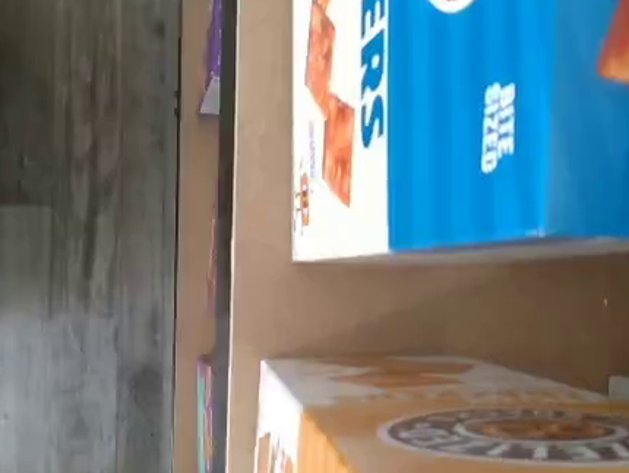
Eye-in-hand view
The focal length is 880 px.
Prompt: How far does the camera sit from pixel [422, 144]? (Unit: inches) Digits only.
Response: 6.7

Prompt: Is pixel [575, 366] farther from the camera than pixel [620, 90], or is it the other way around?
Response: pixel [575, 366]

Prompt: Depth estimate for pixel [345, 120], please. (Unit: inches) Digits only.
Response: 9.1

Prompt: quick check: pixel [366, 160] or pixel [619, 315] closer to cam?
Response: pixel [366, 160]

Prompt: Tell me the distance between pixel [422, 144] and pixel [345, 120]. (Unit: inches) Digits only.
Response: 2.6

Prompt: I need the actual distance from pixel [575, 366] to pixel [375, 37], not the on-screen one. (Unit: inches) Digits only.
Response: 7.4

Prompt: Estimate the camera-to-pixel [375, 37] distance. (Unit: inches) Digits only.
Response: 8.1

